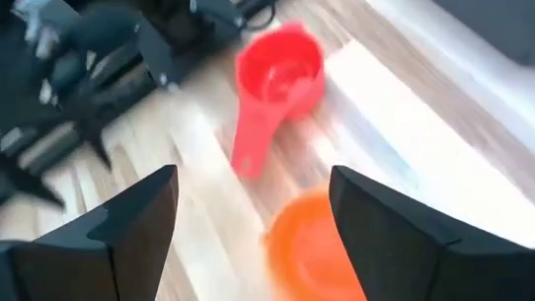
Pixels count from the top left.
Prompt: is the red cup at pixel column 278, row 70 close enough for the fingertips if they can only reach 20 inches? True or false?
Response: true

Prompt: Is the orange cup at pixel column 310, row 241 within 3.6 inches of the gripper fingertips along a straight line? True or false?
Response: false

